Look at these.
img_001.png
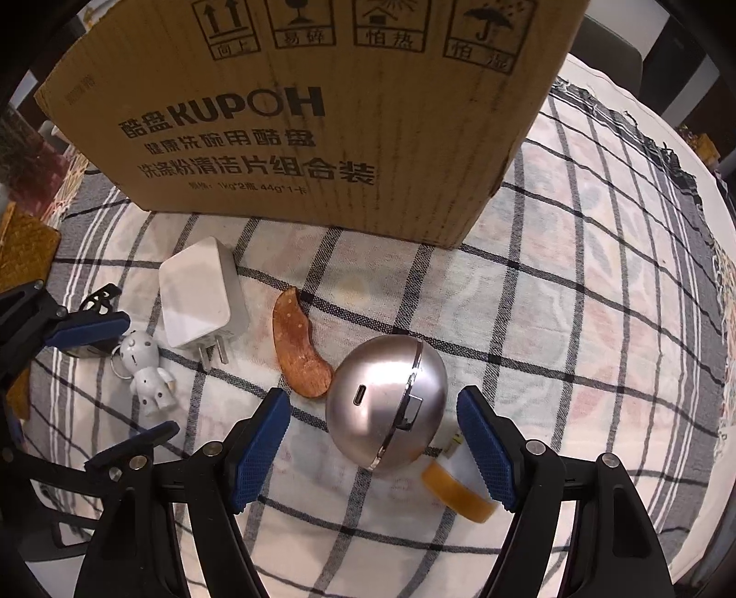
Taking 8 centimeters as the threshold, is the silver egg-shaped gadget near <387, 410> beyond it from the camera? Yes.
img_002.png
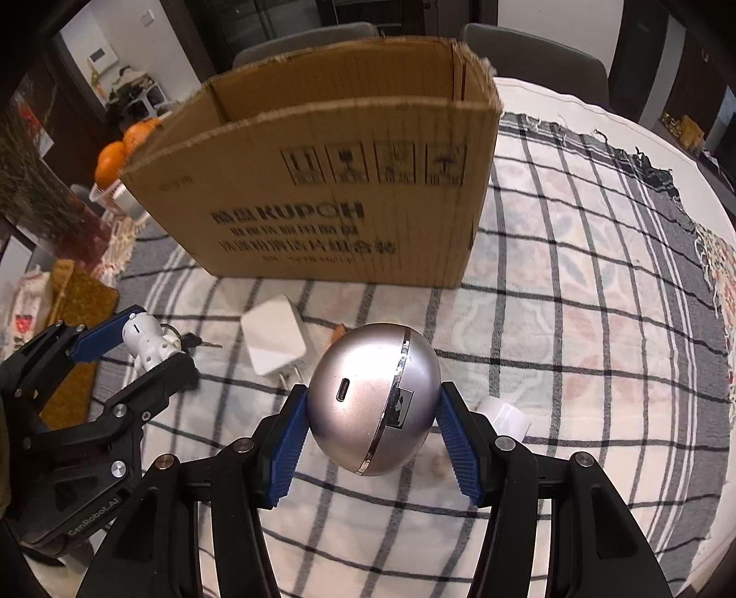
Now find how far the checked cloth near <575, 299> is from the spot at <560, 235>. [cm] 6.9 centimeters.
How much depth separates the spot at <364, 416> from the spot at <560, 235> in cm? 12.8 centimeters.
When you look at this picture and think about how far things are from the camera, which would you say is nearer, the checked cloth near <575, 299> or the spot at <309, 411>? The spot at <309, 411>.
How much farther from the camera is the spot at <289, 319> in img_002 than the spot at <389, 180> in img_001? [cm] 10.4 centimeters.
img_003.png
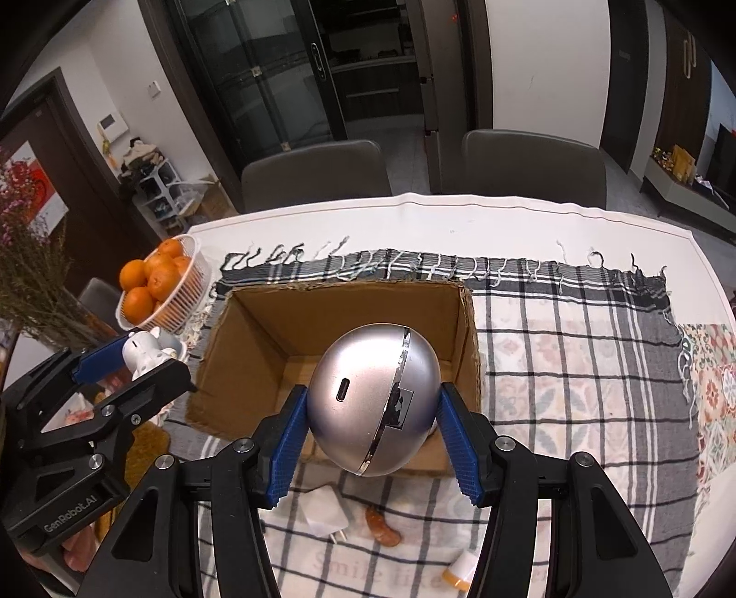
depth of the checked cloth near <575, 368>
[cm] 29.7 centimeters.
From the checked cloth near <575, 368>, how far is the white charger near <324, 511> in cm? 35.0 centimeters.
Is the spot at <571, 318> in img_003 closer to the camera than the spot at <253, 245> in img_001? No.
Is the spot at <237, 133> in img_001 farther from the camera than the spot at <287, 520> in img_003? No.
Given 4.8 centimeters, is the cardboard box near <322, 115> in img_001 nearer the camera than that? No.
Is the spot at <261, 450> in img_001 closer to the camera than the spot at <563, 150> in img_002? Yes.
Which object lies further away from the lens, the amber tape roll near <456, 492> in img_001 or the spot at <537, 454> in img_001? The amber tape roll near <456, 492> in img_001.
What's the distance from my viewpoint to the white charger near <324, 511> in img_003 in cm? 25.0 centimeters.
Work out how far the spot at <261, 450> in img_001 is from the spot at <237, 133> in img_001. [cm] 11.3 centimeters.
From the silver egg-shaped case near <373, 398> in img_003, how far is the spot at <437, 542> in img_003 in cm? 26.0 centimeters.
